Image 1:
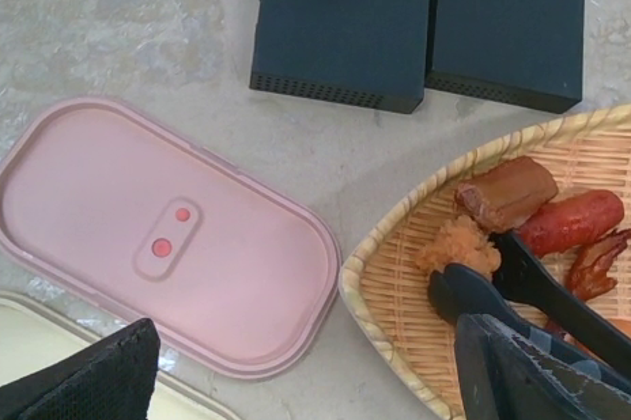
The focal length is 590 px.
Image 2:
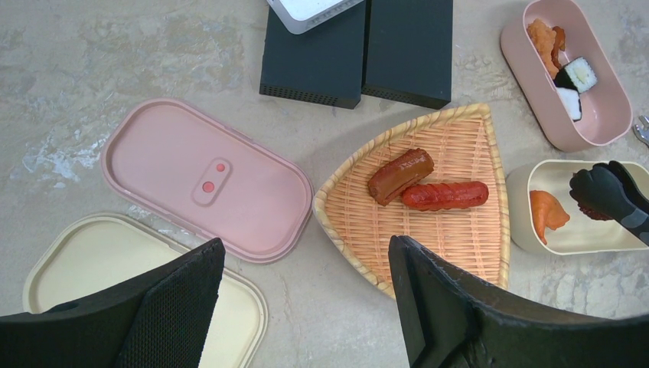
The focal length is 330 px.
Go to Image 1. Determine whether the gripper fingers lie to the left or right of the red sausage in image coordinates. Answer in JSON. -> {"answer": "left"}
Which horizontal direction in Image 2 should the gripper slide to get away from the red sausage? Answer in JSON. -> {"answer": "left"}
